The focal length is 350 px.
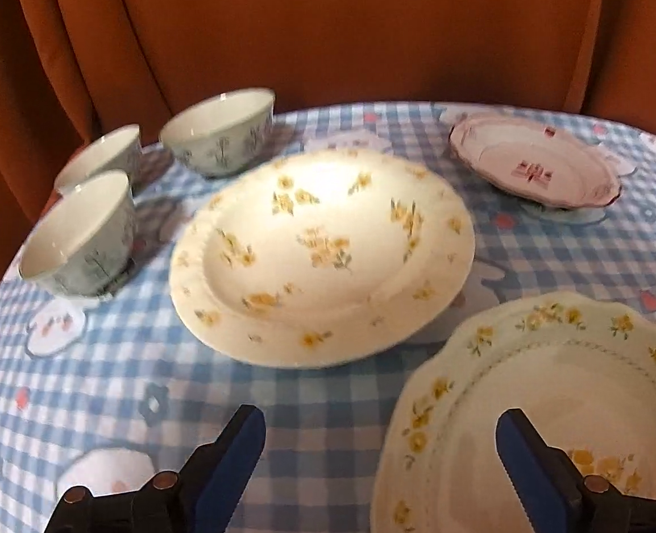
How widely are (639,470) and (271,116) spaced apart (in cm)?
41.6

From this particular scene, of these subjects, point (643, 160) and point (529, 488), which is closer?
point (529, 488)

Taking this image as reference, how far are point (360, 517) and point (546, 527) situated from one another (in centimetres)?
11.1

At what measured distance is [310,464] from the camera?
6.33 inches

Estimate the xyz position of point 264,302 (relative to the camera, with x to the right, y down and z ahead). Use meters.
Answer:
(-0.042, 0.022, 0.224)

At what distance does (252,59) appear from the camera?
403 millimetres

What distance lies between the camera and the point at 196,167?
0.33 metres

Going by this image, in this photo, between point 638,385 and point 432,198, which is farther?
point 432,198

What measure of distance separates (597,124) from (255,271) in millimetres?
521

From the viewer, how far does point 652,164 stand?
335mm

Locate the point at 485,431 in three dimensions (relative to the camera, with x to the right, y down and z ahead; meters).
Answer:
(0.077, 0.081, 0.147)

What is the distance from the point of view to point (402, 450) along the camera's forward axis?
0.13 m

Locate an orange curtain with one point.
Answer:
(376,4)

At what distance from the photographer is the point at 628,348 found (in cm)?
14.8

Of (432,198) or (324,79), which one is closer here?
(432,198)

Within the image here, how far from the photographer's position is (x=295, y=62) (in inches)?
16.14

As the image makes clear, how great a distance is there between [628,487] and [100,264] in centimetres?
38.1

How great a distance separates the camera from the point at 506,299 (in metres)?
0.21
